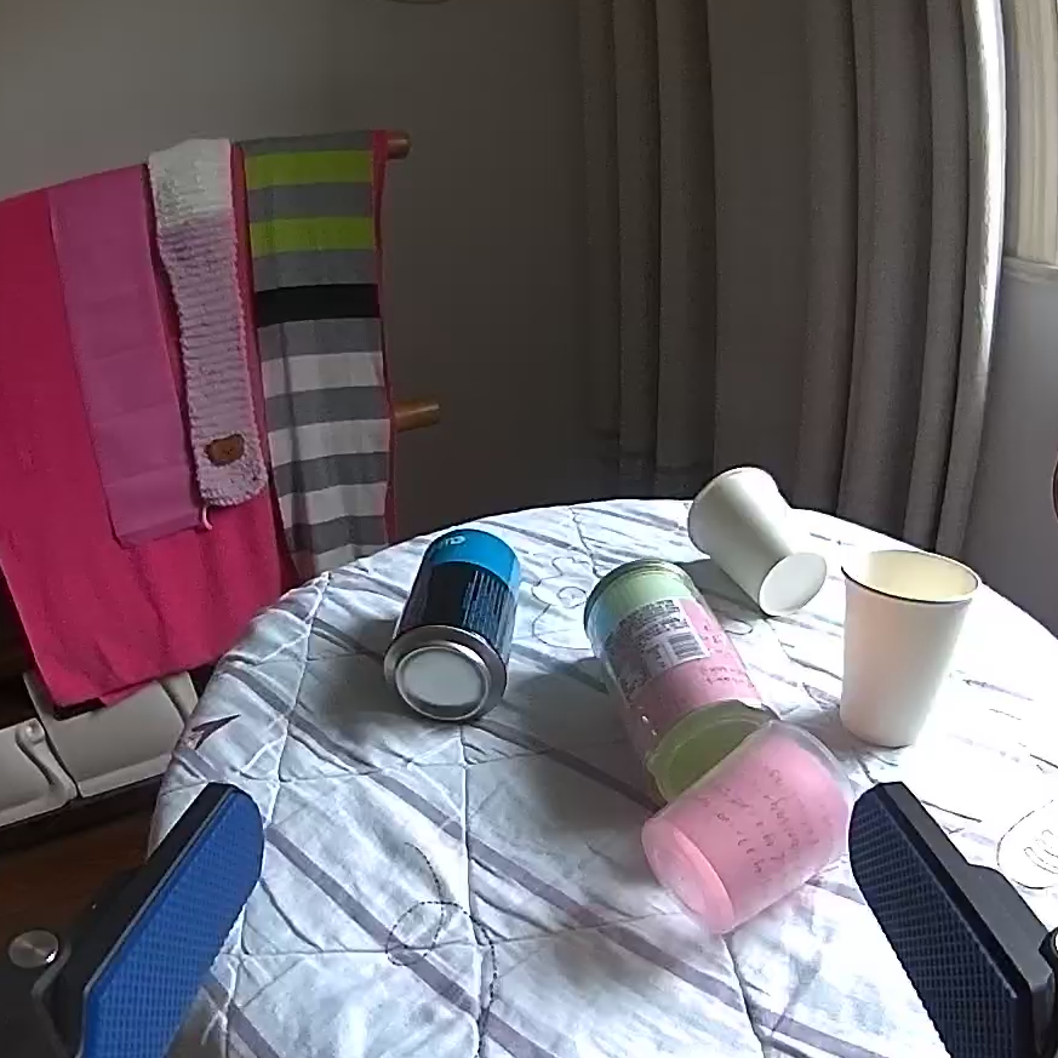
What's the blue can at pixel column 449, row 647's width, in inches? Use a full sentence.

In reality, the blue can at pixel column 449, row 647 is 2.4 inches wide.

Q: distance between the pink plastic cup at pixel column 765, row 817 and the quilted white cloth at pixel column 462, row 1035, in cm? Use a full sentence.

The 3D distance between the pink plastic cup at pixel column 765, row 817 and the quilted white cloth at pixel column 462, row 1035 comes to 13.6 centimeters.

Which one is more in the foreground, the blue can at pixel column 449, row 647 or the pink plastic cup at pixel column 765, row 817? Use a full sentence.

Of the two, the blue can at pixel column 449, row 647 and the pink plastic cup at pixel column 765, row 817, the one nearest the camera is the pink plastic cup.

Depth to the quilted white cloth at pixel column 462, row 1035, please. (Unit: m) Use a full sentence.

The distance from the camera to the quilted white cloth at pixel column 462, row 1035 is 0.231 meters.

